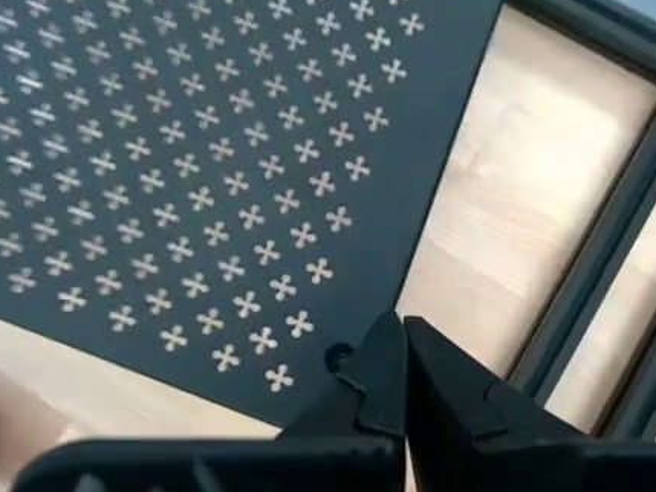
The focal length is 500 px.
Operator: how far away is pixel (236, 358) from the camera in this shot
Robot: about 146 mm
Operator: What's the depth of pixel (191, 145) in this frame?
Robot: about 152 mm
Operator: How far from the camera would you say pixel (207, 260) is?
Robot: about 149 mm
